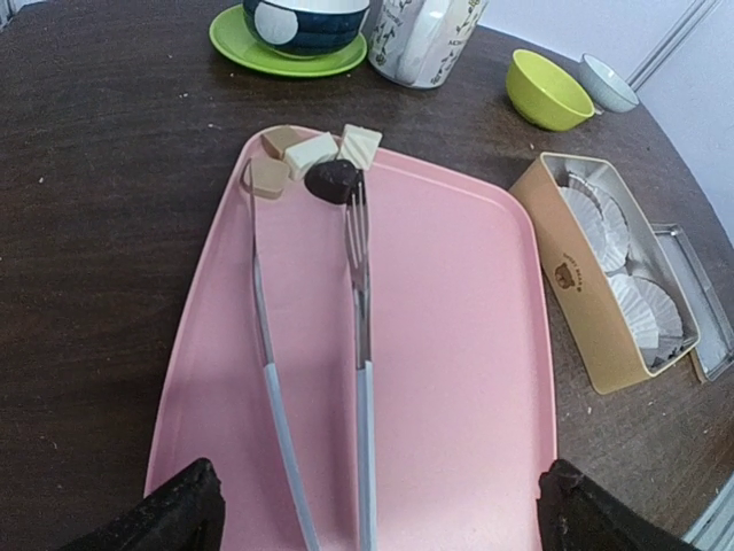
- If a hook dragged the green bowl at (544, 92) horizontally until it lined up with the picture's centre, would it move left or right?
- left
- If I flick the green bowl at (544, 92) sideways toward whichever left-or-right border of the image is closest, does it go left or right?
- right
